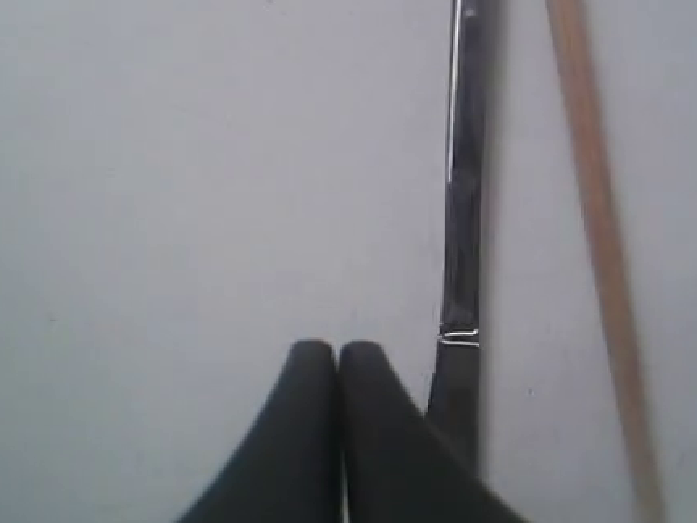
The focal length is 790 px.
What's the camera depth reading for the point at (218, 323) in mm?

228 mm

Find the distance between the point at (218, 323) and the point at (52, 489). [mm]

75 mm

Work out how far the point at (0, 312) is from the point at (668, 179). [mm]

191 mm

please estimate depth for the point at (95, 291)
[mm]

230 mm

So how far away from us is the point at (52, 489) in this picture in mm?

242 mm

